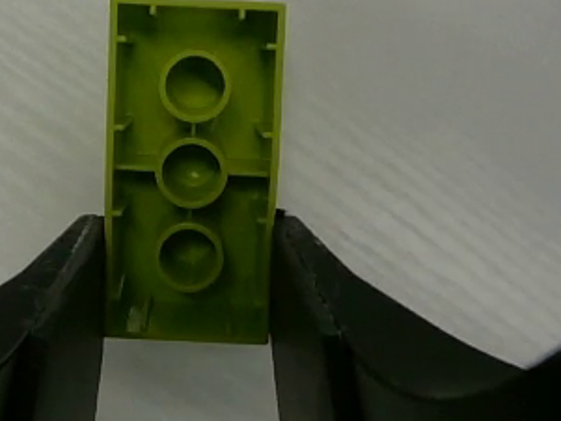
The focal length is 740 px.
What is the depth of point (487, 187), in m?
0.16
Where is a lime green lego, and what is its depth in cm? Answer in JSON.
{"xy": [194, 62], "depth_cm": 13.6}
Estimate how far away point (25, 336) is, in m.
0.09
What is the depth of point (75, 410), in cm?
10.8
